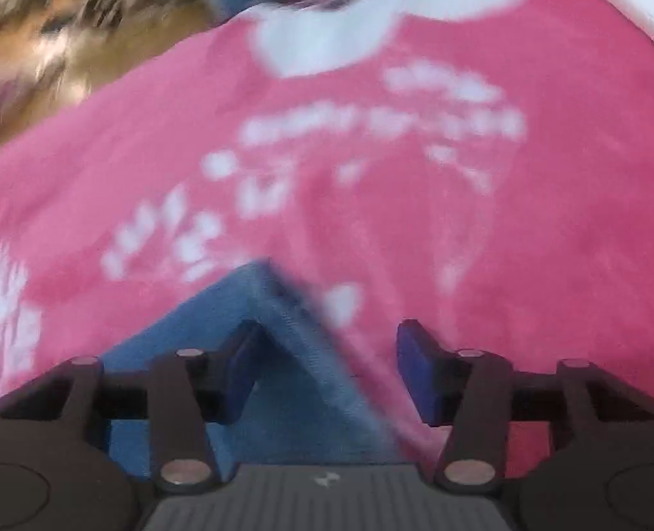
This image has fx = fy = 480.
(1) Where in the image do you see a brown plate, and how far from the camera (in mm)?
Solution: I'd need a view that shows the brown plate, and this one doesn't.
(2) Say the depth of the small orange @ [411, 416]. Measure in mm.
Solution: This photo doesn't show any small orange.
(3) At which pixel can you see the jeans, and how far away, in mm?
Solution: [275, 332], 143 mm
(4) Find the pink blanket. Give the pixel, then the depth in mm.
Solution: [511, 221], 173 mm
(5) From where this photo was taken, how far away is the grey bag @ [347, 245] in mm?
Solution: This image doesn't seem to have a grey bag in it.
